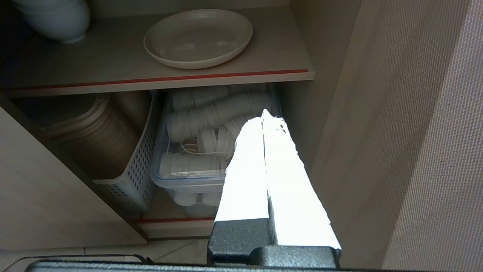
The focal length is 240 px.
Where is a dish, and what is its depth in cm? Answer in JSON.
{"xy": [198, 37], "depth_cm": 49.0}
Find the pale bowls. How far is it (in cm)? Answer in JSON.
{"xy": [53, 19], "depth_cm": 43.5}
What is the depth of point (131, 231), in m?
0.591
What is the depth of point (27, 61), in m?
0.457
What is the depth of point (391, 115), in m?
0.203
